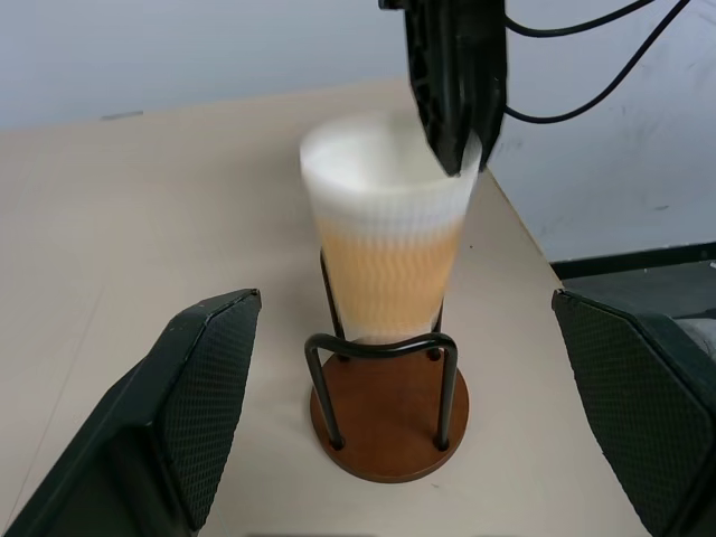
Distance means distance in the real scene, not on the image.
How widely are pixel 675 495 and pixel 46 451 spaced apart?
1.176ft

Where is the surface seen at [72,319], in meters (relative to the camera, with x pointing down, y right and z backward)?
(0.042, -0.247, -0.375)

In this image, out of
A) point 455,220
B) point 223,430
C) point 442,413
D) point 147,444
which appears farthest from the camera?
point 442,413

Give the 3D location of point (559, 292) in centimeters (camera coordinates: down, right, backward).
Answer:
(0.5, 4.7, -10.2)

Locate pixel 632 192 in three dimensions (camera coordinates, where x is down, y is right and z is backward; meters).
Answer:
(-0.186, 0.659, -1.046)

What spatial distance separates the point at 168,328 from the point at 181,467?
2.3cm

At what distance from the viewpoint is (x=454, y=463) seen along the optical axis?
27.4cm

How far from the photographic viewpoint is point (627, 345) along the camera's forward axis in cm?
7.5

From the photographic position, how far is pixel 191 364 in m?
0.067

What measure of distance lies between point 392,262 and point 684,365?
0.414 ft

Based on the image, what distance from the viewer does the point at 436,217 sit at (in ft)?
0.560

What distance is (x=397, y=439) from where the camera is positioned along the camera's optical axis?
0.276 metres

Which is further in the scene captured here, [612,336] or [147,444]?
[612,336]

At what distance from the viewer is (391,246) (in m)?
0.178

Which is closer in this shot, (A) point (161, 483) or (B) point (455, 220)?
(A) point (161, 483)

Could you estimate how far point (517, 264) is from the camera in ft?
1.278

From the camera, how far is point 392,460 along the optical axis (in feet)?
0.879

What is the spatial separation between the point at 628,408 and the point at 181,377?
73 millimetres

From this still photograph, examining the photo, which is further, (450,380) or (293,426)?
(293,426)

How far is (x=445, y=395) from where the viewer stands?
0.758 ft

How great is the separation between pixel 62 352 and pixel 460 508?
1.057ft

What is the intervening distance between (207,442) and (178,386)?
0.56 inches

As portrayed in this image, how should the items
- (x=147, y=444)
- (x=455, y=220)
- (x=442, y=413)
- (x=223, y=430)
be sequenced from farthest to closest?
(x=442, y=413), (x=455, y=220), (x=223, y=430), (x=147, y=444)
